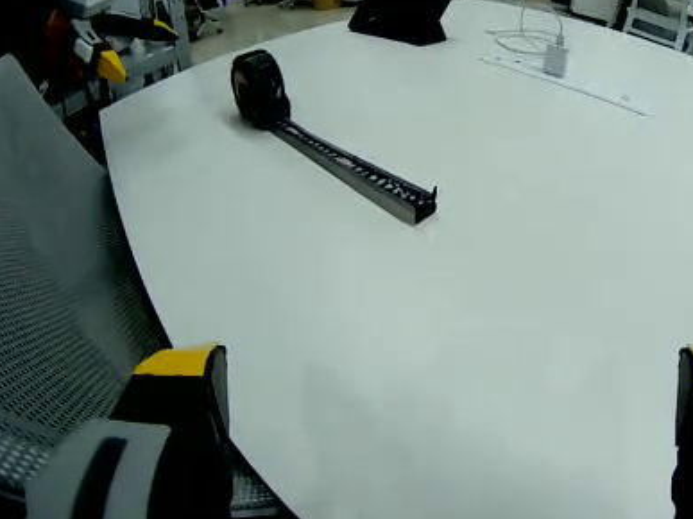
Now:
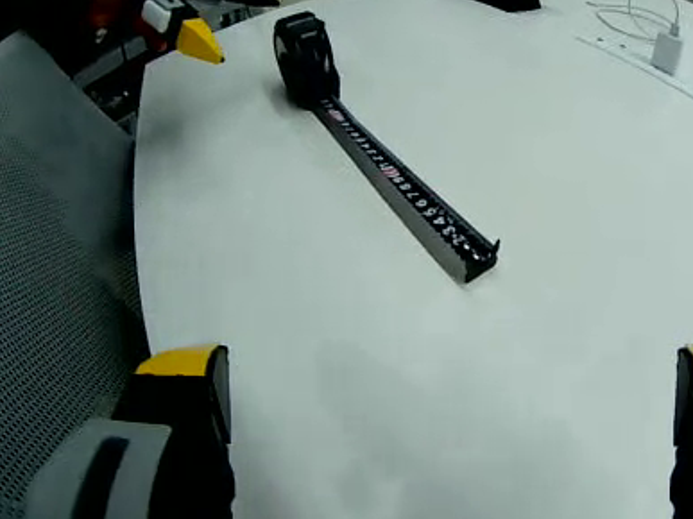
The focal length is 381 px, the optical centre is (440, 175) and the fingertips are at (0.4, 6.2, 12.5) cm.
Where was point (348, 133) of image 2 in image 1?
[304, 142]
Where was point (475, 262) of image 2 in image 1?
[420, 207]
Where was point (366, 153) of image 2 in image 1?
[321, 153]
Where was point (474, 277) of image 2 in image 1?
[421, 220]
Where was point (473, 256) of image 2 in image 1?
[418, 203]
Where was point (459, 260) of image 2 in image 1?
[409, 209]
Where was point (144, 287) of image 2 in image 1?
[152, 296]
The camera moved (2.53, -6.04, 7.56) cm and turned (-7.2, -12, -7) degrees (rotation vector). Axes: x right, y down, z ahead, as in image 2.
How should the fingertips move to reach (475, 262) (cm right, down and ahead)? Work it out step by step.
Same point in image 1: (420, 207)
Lens distortion: small
Without the rotation = (420, 207) rotated by (7.2, 12, 7) degrees = (499, 161)
Parallax in y = 161 - 262 = -101 px
Pixels from centre = 161 - 175 = -14 px
Depth = (focal length × move down - pixels from centre × move ahead) / parallax = (381 × (-6.04) - (-14) × 7.56) / (-101) = (-2301.24 - (-105.84)) / (-101) = -2195.4 / (-101) = 21.7 cm
Right of the camera = (x - centre x) × depth / focal length = (475 - 440) × 21.7 / 381 = 2.0 cm
Down from the camera = (y - centre y) × depth / focal length = (262 - 175) × 21.7 / 381 = 5.0 cm
From the fingertips = (right, down, depth) - fingertips = (2.0, 5.0, 21.7) - (0.4, 6.2, 12.5) = (1.6, -1.2, 9.2) cm
Between the fingers? no
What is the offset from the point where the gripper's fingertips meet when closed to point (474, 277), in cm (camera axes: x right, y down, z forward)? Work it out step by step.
Same point in image 1: (421, 220)
Lens distortion: small
Without the rotation = (421, 220) rotated by (7.2, 12, 7) degrees = (499, 174)
Parallax in y = 174 - 277 = -103 px
Pixels from centre = 174 - 175 = -1 px
Depth = (focal length × move down - pixels from centre × move ahead) / parallax = (381 × (-6.04) - (-1) × 7.56) / (-103) = (-2301.24 - (-7.56)) / (-103) = -2293.68 / (-103) = 22.3 cm
Right of the camera ≈ 2.0 cm
Down from the camera ≈ 6.2 cm
From the fingertips = (right, down, depth) - fingertips = (2.0, 6.2, 22.3) - (0.4, 6.2, 12.5) = (1.6, 0.0, 9.8) cm
Between the fingers? no
